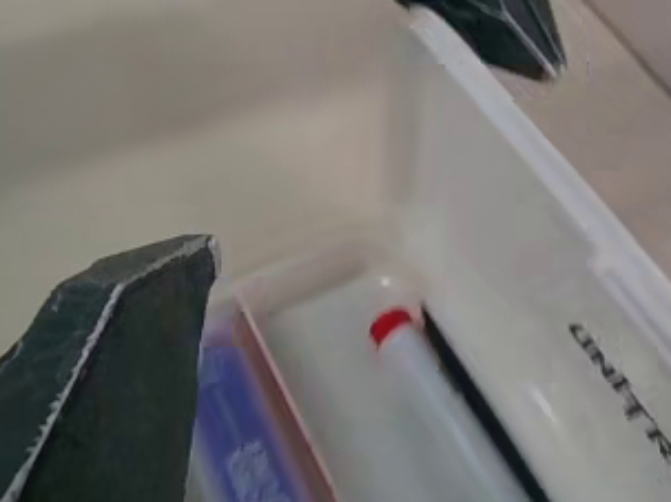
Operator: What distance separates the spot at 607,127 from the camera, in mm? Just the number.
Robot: 306
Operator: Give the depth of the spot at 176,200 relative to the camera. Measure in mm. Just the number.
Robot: 299
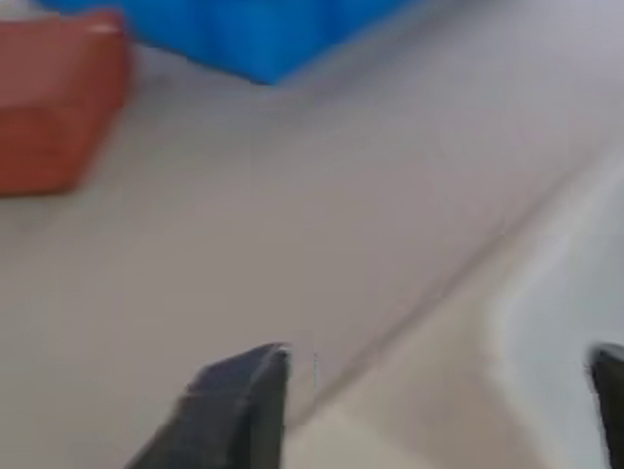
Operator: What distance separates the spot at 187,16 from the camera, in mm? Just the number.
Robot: 429
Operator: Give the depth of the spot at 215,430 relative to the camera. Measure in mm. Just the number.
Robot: 74
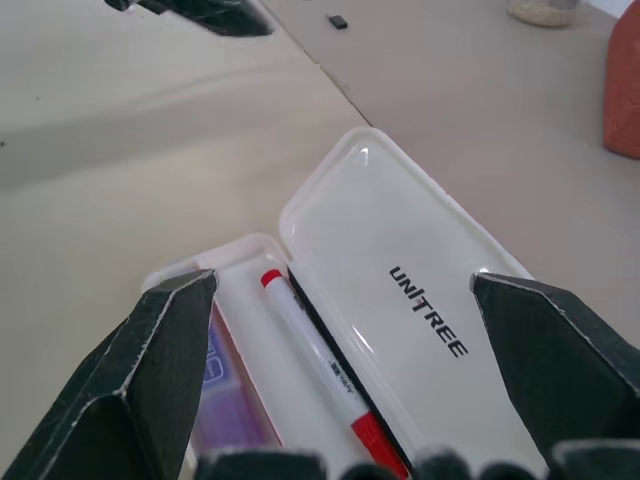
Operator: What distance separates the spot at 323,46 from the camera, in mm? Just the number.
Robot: 423
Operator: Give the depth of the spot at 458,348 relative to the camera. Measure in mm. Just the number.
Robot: 177
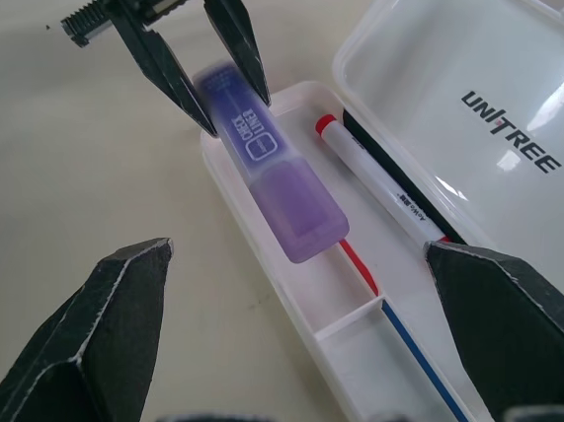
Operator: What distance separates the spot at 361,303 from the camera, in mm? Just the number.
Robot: 187
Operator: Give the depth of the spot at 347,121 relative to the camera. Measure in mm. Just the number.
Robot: 234
